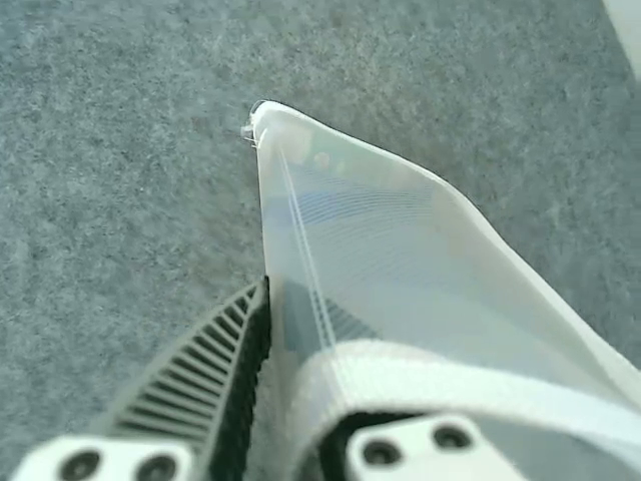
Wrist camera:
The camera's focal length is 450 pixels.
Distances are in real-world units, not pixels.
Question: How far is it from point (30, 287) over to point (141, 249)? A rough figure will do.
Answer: Roughly 2 in

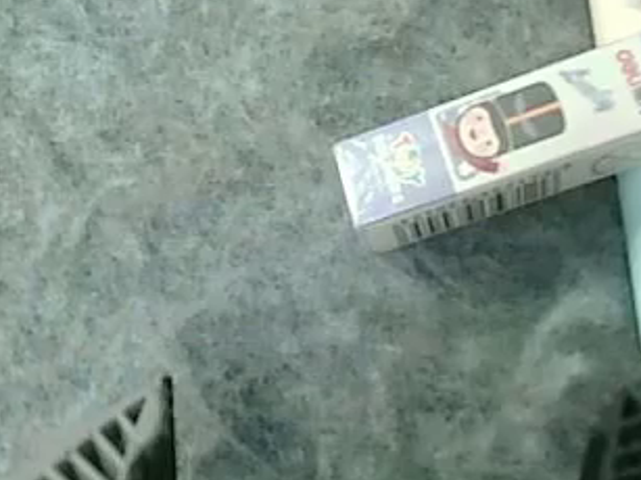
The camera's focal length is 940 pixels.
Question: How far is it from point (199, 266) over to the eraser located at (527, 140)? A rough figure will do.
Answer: Roughly 2 in

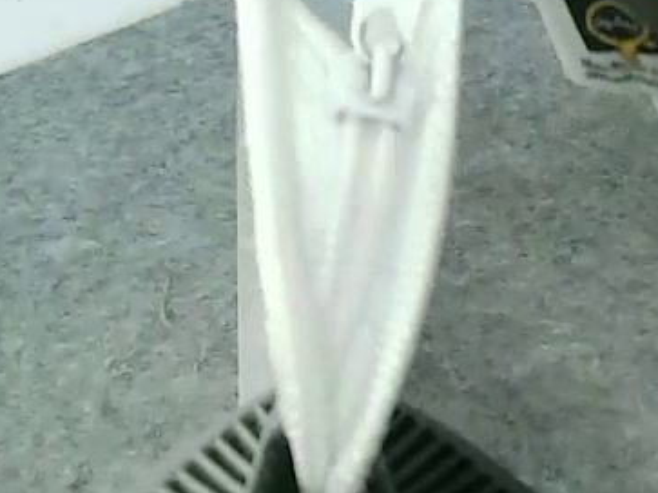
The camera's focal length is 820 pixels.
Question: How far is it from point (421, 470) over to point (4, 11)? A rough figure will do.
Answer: Roughly 12 in

